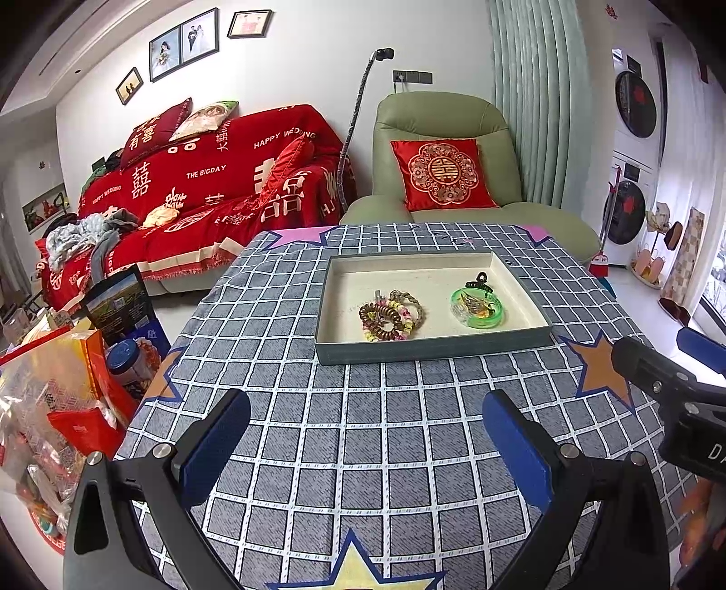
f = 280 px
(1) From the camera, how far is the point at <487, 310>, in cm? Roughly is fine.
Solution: Around 36cm
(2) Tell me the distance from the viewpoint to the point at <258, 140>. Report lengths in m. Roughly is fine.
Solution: Around 1.35m
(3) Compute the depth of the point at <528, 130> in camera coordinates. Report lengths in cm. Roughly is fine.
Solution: Around 106cm
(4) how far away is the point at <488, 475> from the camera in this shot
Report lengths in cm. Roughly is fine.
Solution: Around 20cm
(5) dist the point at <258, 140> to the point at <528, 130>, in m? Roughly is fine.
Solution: Around 1.52m
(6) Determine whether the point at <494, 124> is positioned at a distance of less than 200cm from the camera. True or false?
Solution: True
